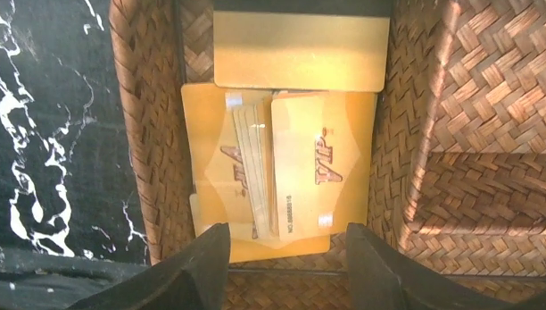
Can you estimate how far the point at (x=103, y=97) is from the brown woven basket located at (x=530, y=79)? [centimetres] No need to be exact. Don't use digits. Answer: twenty-three centimetres
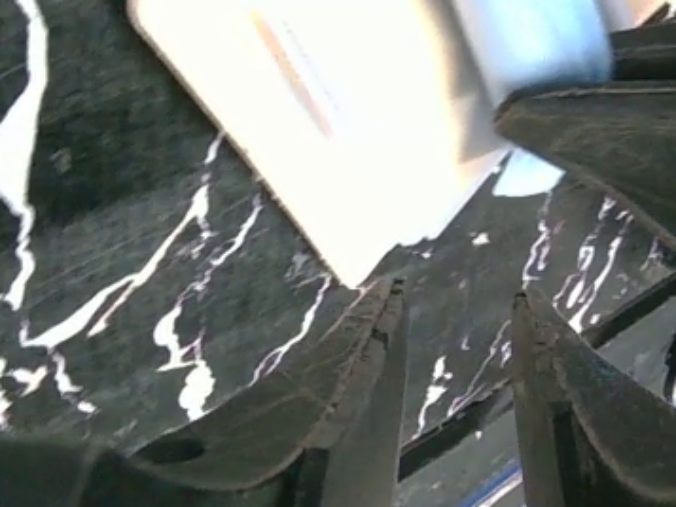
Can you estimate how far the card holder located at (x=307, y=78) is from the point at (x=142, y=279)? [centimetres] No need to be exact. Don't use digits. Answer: five centimetres
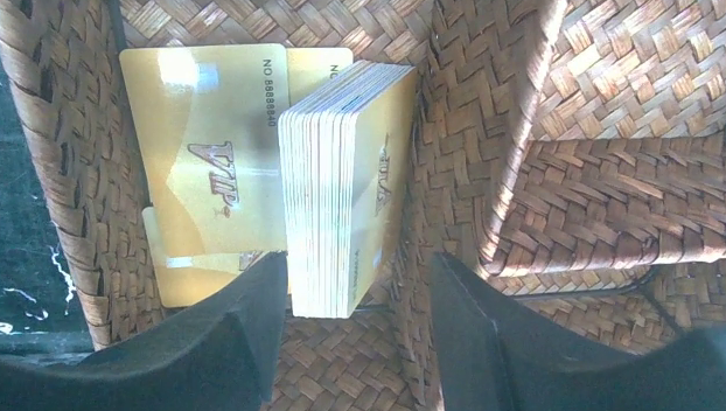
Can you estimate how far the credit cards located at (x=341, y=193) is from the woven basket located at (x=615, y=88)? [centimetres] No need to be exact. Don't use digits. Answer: thirteen centimetres
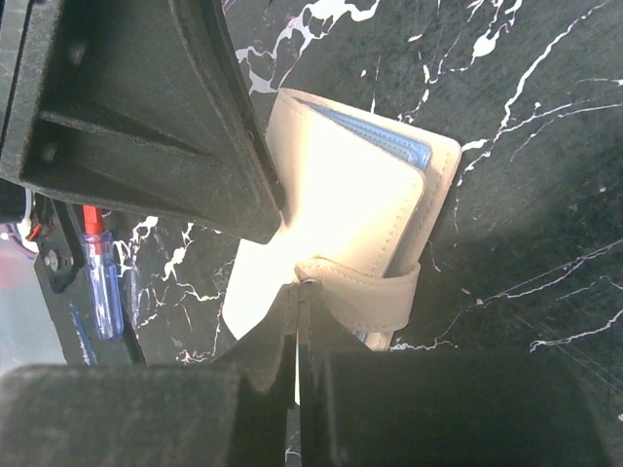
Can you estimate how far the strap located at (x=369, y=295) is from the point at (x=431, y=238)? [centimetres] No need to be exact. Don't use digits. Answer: three centimetres
